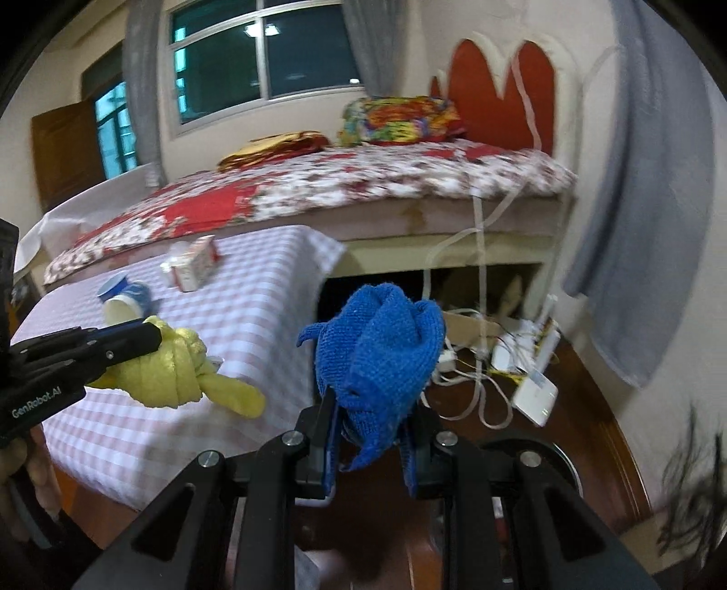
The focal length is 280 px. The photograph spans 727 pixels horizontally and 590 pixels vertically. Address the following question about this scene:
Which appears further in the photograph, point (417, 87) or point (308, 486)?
point (417, 87)

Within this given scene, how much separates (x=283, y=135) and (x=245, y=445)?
1.26m

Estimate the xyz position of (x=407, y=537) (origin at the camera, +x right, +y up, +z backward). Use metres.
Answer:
(0.082, -0.454, -0.423)

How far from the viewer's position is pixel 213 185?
769mm

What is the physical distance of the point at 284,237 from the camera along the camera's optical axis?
495mm

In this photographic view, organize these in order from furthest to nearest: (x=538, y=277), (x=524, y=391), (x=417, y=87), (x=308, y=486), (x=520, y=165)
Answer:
1. (x=417, y=87)
2. (x=538, y=277)
3. (x=524, y=391)
4. (x=520, y=165)
5. (x=308, y=486)

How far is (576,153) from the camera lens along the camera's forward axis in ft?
1.62

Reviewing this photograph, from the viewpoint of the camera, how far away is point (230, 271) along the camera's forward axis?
0.41 meters

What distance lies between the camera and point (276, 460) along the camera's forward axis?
0.07 m

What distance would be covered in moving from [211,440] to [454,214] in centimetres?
62.2

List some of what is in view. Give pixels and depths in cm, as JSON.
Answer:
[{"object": "router", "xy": [531, 395], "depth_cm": 61.0}, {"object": "bunched blue cloth", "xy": [381, 345], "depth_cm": 8.5}, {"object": "bed", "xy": [318, 182], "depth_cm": 55.0}]

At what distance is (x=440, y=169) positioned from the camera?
1.796ft

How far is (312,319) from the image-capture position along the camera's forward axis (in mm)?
458

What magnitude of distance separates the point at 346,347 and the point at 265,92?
92.96 inches

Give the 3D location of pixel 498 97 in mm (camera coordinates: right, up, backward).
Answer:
(483, 790, -707)

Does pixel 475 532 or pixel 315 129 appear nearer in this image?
pixel 475 532

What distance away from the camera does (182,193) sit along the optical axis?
30.96 inches

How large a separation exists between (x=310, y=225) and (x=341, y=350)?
54.1 centimetres
